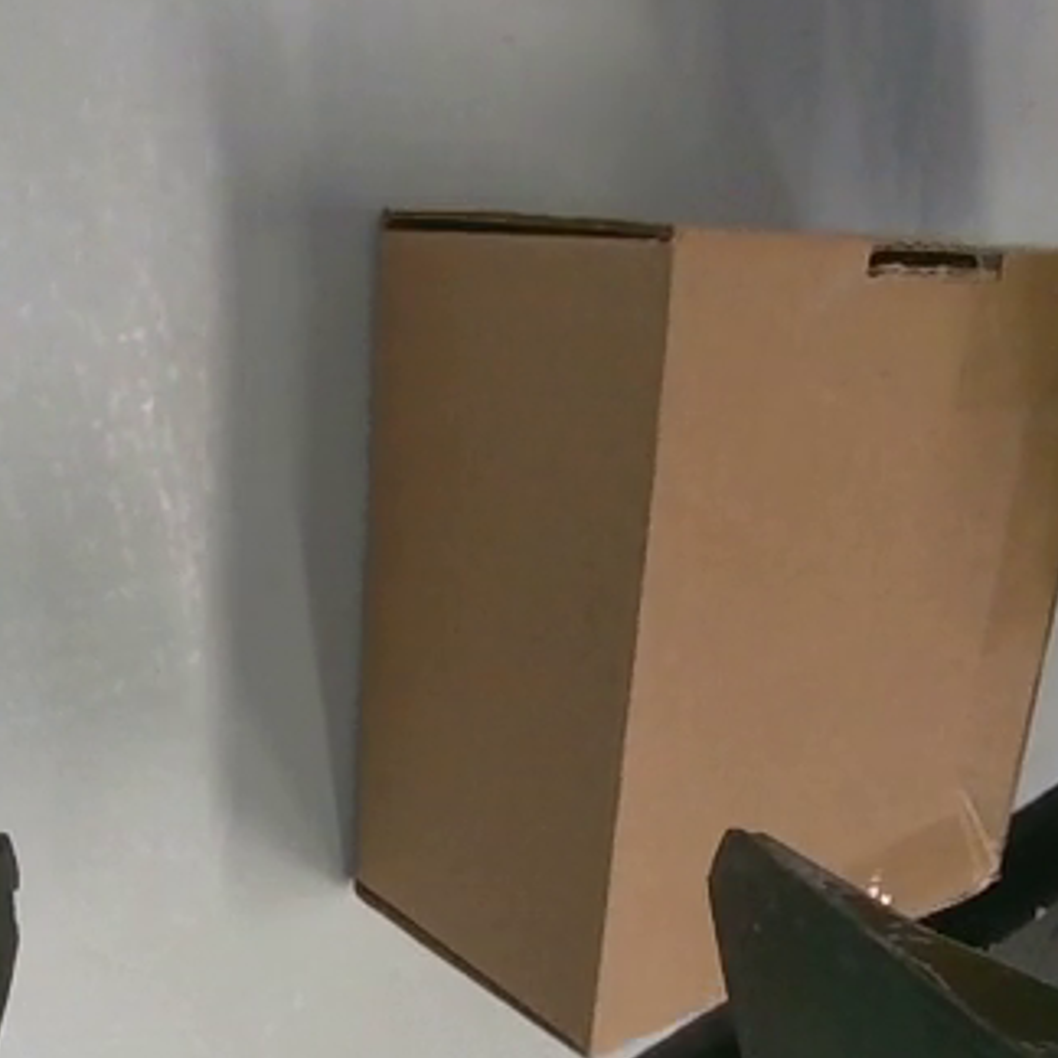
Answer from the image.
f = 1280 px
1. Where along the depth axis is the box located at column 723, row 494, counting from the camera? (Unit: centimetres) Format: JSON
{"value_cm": 16.1}
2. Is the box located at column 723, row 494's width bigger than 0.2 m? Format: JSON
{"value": false}
